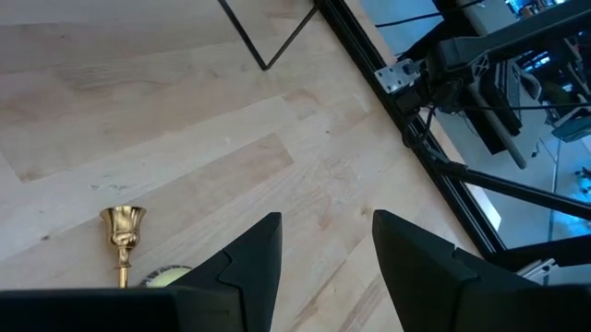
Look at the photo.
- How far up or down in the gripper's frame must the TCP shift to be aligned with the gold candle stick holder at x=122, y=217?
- down 5.9cm
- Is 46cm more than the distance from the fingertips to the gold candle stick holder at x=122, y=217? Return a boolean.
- true
